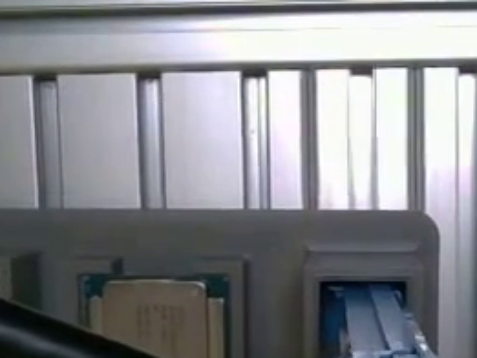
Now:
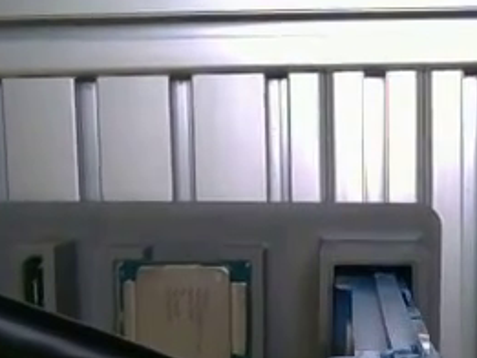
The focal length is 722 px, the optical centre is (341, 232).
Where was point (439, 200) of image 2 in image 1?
[432, 206]
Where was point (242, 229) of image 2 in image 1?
[216, 241]
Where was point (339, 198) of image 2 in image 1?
[323, 205]
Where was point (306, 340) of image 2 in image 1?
out of view
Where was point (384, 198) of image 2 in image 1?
[373, 205]
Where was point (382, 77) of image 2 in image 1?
[370, 75]
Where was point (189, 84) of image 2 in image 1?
[158, 83]
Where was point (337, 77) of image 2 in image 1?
[320, 75]
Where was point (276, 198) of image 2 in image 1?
[255, 205]
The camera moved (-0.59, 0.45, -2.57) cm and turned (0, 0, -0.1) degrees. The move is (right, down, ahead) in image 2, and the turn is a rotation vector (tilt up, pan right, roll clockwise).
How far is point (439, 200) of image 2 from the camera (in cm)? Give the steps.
Same point in image 1: (432, 206)
Lens distortion: small
With the camera's turn undone = (432, 206) rotated by (0, 0, 0.1) degrees = (432, 206)
Parallax in x = 432 - 439 = -7 px, too small to triangulate
Depth by eye ≈ 29.6 cm
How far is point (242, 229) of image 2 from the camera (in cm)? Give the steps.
Same point in image 1: (216, 241)
Lens distortion: small
With the camera's turn undone = (216, 241) rotated by (0, 0, 0.1) degrees = (216, 241)
Parallax in x = 216 - 242 = -26 px
Pixels from centre = 216 - 341 = -125 px
Depth = (focal length · move right - pixels from centre · move ahead) / parallax = (722 · (-0.59) - (-125) · (-2.57)) / (-26) = (-425.98 - 321.25) / (-26) = -747.23 / (-26) = 28.7 cm
